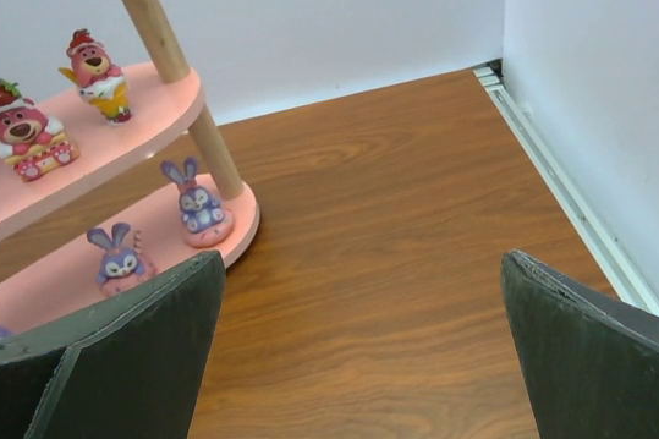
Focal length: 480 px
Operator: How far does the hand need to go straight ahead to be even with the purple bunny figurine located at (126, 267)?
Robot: 6.8 inches
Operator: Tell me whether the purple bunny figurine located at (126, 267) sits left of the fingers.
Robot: yes
